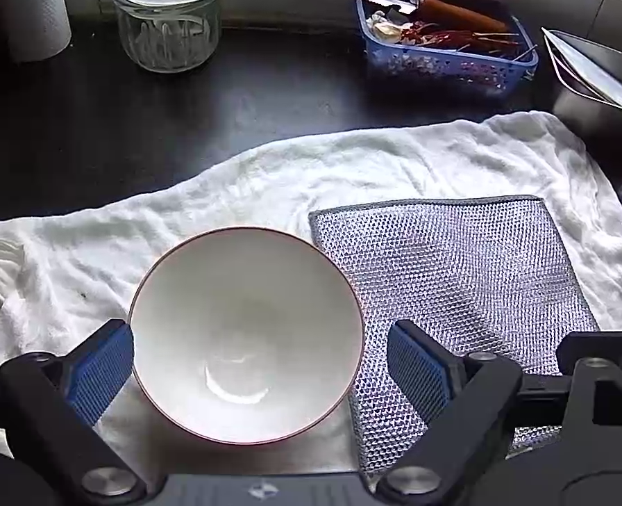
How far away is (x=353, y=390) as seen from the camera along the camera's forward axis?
29.0cm

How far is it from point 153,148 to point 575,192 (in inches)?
13.70

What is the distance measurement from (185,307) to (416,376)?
16.9 centimetres

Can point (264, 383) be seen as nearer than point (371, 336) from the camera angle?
Yes

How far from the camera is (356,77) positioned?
0.45 meters

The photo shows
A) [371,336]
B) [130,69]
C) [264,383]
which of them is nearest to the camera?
[264,383]

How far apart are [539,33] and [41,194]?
496 mm

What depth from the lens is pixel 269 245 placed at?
27.8cm

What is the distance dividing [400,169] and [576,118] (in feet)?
0.59

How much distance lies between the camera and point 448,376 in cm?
10.8

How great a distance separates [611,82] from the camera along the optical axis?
0.45m

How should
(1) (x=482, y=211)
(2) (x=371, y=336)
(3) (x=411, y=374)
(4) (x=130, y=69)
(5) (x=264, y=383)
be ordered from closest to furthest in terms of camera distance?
(3) (x=411, y=374) < (5) (x=264, y=383) < (2) (x=371, y=336) < (1) (x=482, y=211) < (4) (x=130, y=69)

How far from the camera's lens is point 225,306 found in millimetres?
281

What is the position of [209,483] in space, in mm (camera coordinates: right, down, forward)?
(-12, 30, 62)

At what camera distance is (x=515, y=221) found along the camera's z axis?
1.232 feet

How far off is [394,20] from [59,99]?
312 millimetres

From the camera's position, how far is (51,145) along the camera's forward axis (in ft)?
1.22

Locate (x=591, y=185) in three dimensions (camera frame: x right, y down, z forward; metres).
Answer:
(0.248, -0.053, 0.408)

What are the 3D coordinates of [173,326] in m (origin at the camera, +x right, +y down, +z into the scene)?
(-0.070, 0.039, 0.263)

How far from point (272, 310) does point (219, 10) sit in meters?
0.28

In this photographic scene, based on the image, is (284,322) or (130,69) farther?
(130,69)

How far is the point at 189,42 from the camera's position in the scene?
40.8 centimetres

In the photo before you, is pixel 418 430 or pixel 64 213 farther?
pixel 64 213
